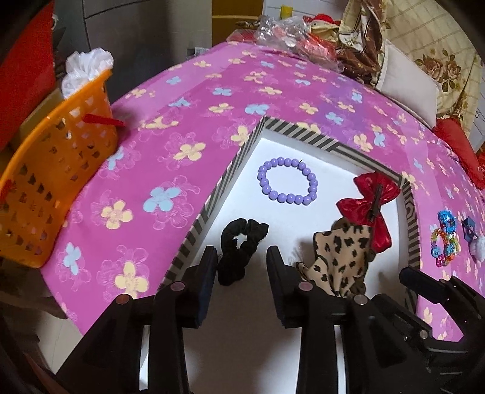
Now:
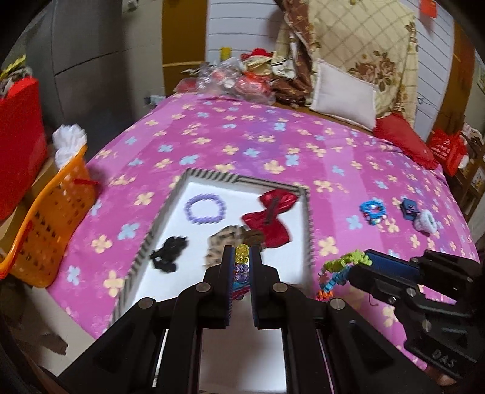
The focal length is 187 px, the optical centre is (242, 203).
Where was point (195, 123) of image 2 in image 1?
[258, 71]
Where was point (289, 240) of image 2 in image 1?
[390, 244]
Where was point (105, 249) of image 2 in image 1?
[121, 225]
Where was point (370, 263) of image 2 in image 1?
moved
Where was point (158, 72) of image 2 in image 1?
[206, 23]
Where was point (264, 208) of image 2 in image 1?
[363, 195]
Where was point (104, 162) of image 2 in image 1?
[136, 103]
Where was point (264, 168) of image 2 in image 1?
[354, 141]
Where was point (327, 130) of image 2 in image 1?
[400, 116]
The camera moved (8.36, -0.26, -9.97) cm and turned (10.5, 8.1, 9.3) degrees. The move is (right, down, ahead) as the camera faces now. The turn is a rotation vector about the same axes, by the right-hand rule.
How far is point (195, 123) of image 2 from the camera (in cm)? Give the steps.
Same point in image 1: (258, 71)
Lens distortion: too large to triangulate
Depth by eye ≈ 52.8 cm
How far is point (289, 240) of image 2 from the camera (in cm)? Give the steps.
Same point in image 1: (390, 244)
Lens distortion: too large to triangulate
Depth by eye ≈ 27.9 cm
